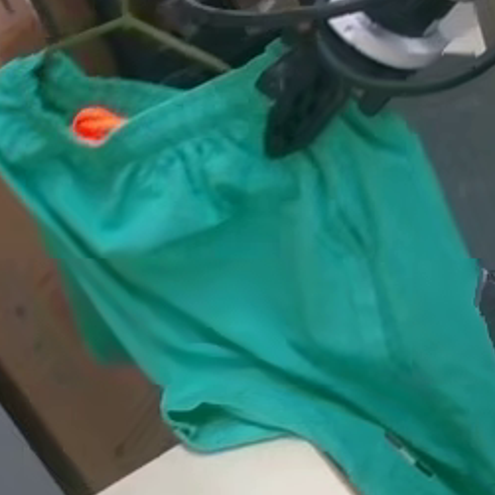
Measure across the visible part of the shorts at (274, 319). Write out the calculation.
Real span ≈ 20.8 cm
Edge pixels: (155, 384), (454, 223)
Apparent span = √((454 - 155)² + (384 - 223)²) = 340 px
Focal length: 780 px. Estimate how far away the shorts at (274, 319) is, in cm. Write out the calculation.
Depth = focal length · real span / apparent span = 780 · 20.8 / 340 = 47.7 cm
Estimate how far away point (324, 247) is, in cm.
43.5
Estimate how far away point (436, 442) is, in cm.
44.0
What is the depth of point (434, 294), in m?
0.421
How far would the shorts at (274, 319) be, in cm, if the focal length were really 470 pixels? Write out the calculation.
Depth = focal length · real span / apparent span = 470 · 20.8 / 340 = 28.8 cm
